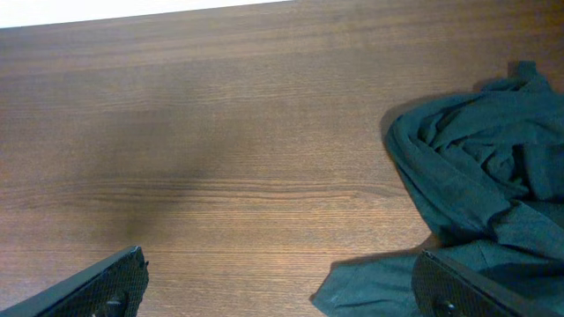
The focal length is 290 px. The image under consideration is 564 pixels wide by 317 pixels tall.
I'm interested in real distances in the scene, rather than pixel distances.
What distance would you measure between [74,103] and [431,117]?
1.967 feet

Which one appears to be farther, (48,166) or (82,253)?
(48,166)

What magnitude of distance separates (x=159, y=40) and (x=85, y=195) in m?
0.329

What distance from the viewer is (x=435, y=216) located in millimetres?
356

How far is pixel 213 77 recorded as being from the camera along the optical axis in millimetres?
509

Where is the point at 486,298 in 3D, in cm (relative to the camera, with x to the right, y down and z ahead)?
(4.6, 3.1, 6.3)

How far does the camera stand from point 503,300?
0.198 ft

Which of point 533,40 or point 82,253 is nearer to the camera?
point 82,253

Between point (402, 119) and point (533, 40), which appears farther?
point (533, 40)

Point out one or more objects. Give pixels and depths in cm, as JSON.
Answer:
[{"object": "dark green garment", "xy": [476, 177], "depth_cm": 34.8}]

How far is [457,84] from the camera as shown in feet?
1.476

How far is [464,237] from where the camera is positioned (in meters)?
0.337

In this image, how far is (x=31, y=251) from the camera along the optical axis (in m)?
0.396

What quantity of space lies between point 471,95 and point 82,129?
611 millimetres

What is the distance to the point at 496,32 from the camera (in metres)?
0.490

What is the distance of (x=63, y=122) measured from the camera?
49.8 centimetres

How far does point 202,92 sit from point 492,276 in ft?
1.570

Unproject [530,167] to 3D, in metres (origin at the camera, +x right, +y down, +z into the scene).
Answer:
(0.313, 0.013, 0.352)
